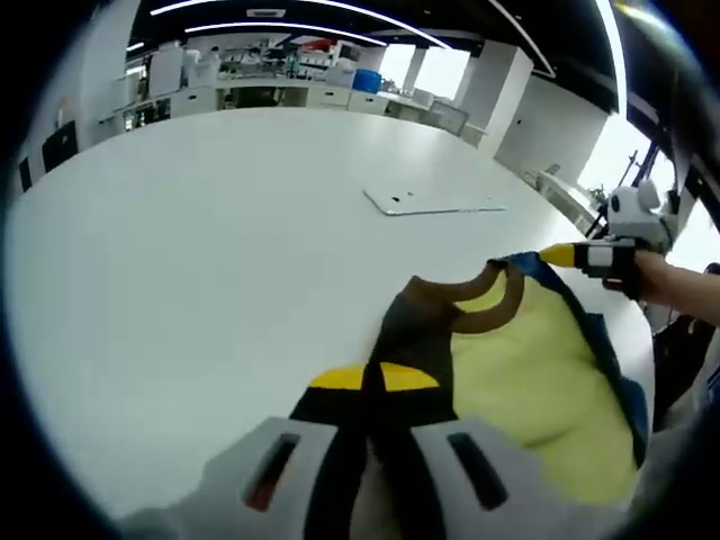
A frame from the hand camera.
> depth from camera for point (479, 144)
Estimated at 3397 mm.
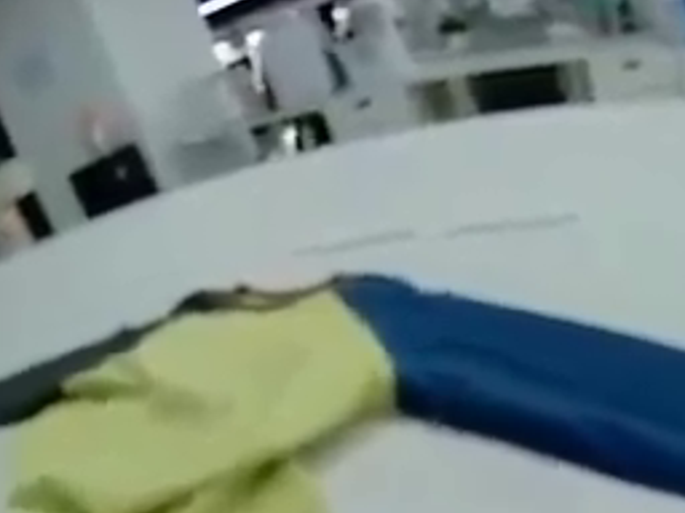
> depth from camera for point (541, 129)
Estimated at 851 mm.
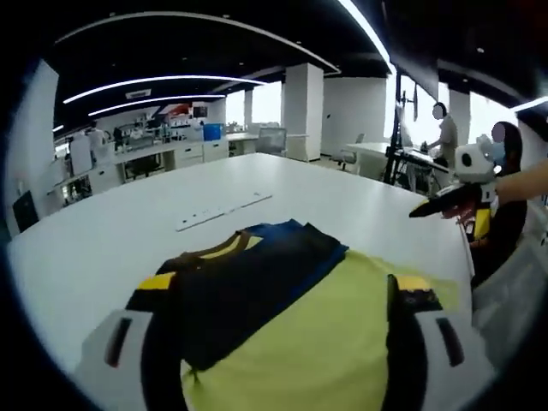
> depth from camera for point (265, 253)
Estimated at 287 mm.
